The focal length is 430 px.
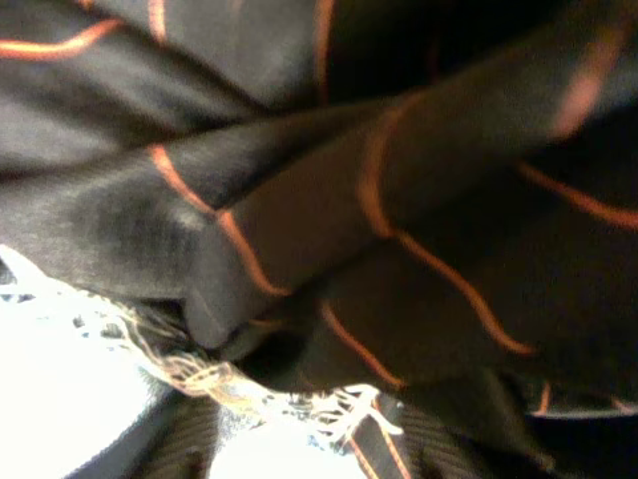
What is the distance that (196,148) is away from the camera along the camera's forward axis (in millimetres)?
65

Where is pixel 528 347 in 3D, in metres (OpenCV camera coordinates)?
(0.027, 0.014, 0.055)

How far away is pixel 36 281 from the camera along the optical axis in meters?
0.096

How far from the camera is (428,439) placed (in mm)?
76

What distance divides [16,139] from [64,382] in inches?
2.66

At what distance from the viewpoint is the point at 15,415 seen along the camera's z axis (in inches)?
4.32

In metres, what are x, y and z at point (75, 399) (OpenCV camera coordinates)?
(-0.063, 0.041, 0.109)

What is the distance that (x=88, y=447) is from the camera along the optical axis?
118 millimetres

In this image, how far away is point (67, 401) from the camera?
0.359 ft

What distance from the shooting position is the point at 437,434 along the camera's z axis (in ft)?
0.235

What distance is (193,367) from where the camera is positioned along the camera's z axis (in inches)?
3.53

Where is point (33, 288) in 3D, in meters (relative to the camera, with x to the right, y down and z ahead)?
(-0.065, 0.011, 0.096)

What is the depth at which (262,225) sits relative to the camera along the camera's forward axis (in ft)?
0.217
